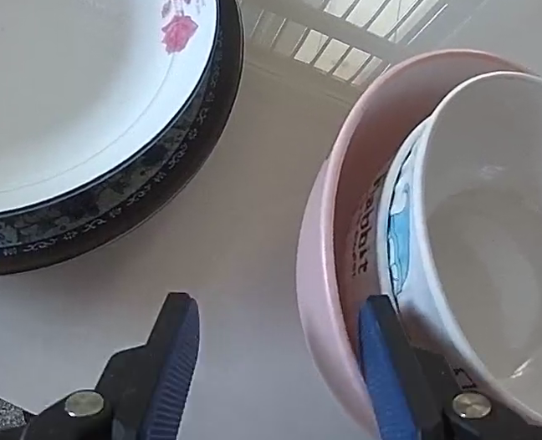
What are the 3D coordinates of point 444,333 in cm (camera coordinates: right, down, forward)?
(3.8, 2.6, 10.7)

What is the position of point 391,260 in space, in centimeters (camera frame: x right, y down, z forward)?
(3.0, 1.1, 12.7)

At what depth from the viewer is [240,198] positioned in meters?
0.206

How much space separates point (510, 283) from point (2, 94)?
202 mm

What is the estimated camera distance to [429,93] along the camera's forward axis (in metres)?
0.160

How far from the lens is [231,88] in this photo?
19.0 centimetres

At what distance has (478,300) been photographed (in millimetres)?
169

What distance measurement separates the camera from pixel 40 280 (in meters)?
0.172

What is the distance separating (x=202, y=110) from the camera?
179 mm

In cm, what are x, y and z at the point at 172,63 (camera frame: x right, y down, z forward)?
(-3.7, -5.8, 18.2)

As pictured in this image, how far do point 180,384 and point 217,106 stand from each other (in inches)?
4.50

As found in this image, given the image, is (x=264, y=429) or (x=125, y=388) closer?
(x=125, y=388)

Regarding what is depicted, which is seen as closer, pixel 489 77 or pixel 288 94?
pixel 489 77

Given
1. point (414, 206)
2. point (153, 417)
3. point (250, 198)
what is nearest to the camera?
point (153, 417)

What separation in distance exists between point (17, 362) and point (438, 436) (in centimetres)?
14.6

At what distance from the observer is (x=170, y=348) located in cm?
9.7

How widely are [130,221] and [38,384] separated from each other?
0.068 m

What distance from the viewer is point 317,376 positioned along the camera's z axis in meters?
0.194

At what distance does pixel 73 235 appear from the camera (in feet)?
0.515

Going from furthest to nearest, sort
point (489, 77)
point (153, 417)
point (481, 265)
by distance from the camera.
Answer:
point (481, 265) → point (489, 77) → point (153, 417)

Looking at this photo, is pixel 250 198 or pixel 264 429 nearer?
pixel 264 429

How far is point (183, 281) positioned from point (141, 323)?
0.88 inches

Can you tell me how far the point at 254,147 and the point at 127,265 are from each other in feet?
0.240
